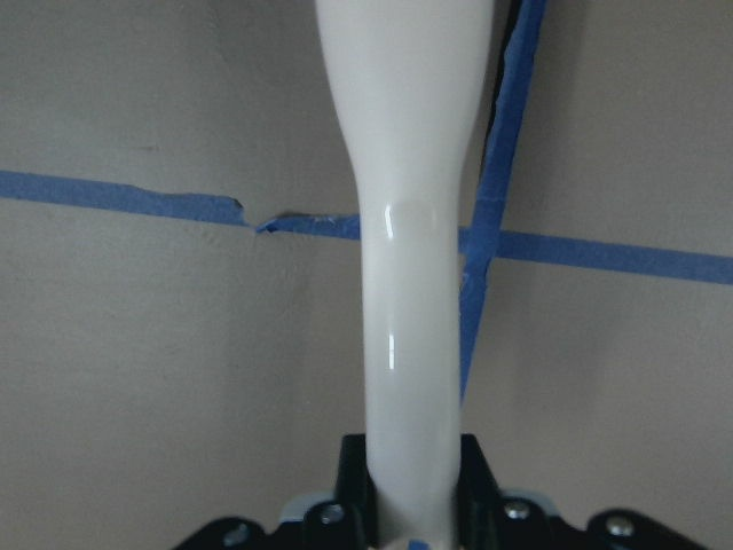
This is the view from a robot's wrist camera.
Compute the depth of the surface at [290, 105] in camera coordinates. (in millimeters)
Maybe 169 mm.
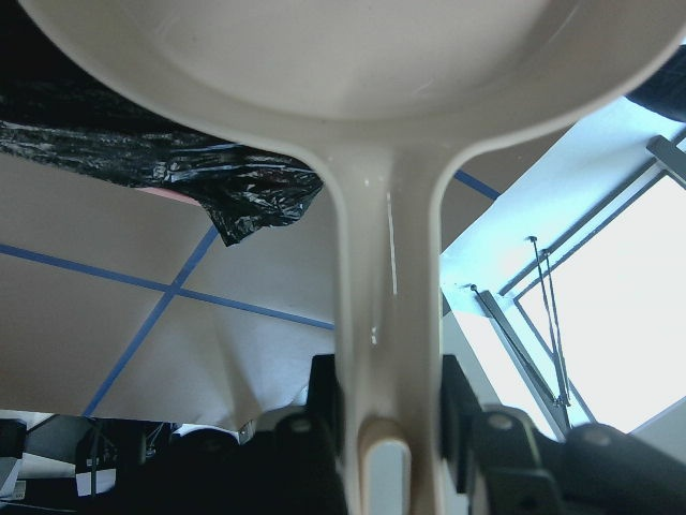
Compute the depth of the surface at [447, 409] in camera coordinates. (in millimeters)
Maybe 126 mm.
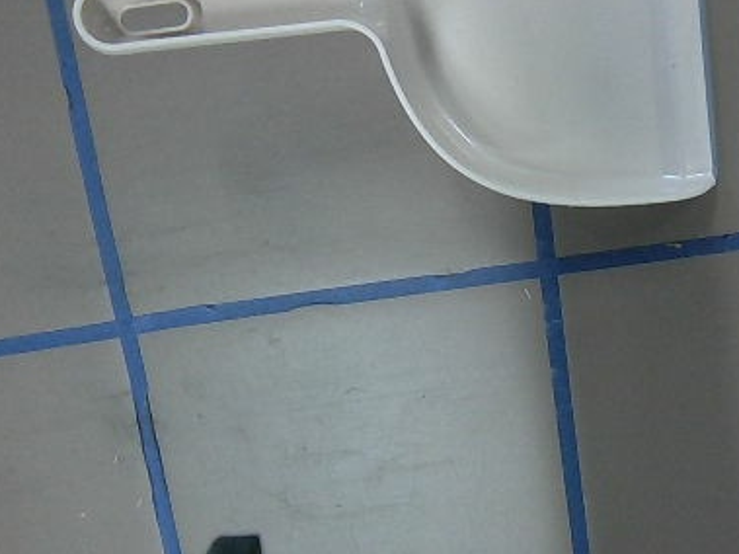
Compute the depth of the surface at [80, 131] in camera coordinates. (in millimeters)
Maybe 520 mm.
